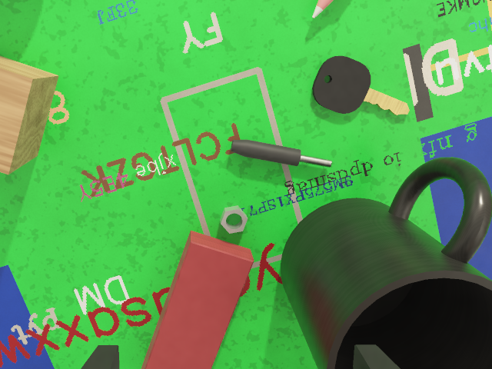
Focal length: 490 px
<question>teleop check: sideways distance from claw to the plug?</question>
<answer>0.028 metres to the right</answer>
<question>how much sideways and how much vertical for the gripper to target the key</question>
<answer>0.066 metres to the right and 0.072 metres up</answer>
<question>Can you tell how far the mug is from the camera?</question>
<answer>~0.195 metres</answer>
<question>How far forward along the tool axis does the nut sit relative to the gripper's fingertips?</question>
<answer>~0.127 metres</answer>
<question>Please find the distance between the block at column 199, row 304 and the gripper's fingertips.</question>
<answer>~0.121 metres</answer>
